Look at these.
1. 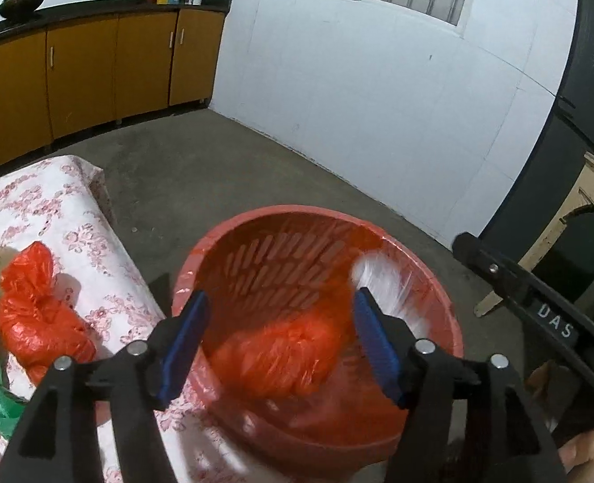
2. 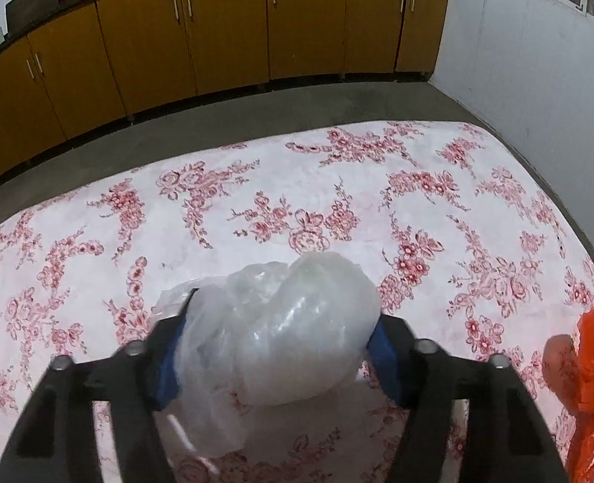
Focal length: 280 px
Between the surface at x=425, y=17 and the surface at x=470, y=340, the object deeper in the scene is the surface at x=425, y=17.
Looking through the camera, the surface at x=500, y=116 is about 1.1 m away.
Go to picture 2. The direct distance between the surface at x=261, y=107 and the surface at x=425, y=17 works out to 1.2 m.
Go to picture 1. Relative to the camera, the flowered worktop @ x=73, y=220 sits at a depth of 0.2 m.
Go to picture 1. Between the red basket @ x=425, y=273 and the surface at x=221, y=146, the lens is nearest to the red basket @ x=425, y=273.
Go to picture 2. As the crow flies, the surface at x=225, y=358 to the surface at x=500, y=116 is 1.8 m.
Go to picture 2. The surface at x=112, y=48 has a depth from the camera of 0.8 m.
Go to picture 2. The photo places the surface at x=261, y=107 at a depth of 1.2 m.
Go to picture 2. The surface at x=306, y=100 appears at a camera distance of 1.3 m.
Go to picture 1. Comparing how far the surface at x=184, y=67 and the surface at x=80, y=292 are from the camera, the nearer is the surface at x=80, y=292.
